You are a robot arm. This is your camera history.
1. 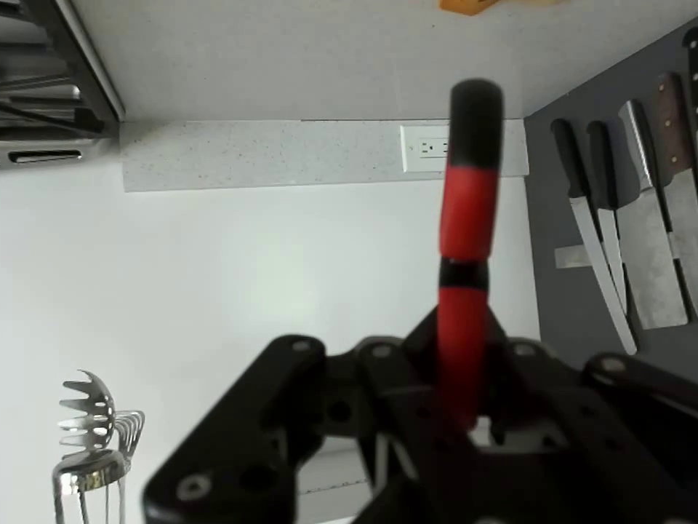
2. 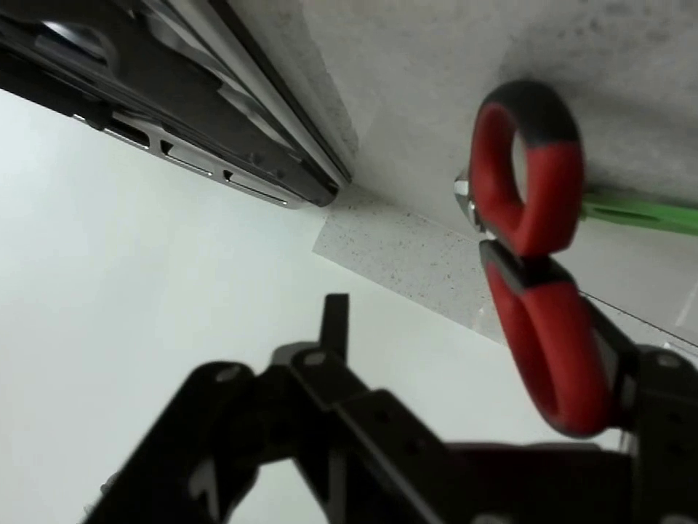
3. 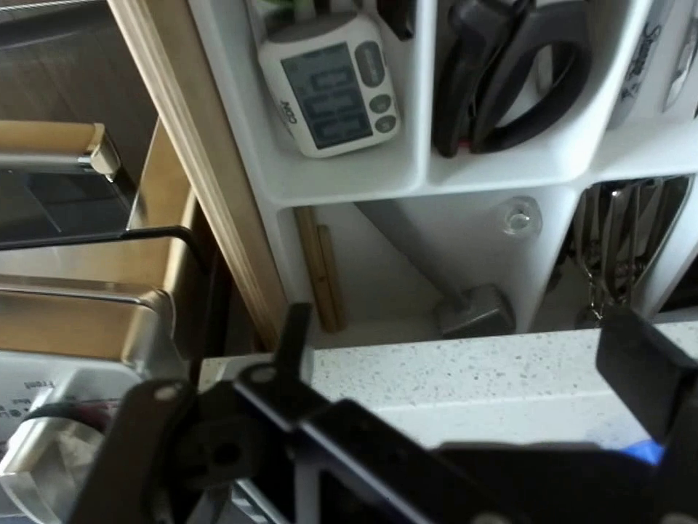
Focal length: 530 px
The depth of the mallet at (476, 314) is 455 mm.
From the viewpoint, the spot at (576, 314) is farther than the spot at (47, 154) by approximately 147 mm.
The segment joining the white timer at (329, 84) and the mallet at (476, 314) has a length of 251 mm.
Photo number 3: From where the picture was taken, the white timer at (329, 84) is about 284 mm away.
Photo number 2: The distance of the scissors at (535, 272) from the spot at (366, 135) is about 206 mm.
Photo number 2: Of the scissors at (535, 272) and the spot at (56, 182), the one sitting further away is the spot at (56, 182).
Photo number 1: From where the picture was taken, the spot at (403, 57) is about 668 mm away.
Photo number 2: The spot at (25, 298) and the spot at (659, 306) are 833 mm apart.
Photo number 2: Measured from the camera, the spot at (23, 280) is 802 mm away.
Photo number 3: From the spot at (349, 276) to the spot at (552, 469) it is 361 mm.
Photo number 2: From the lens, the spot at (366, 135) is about 331 mm away.
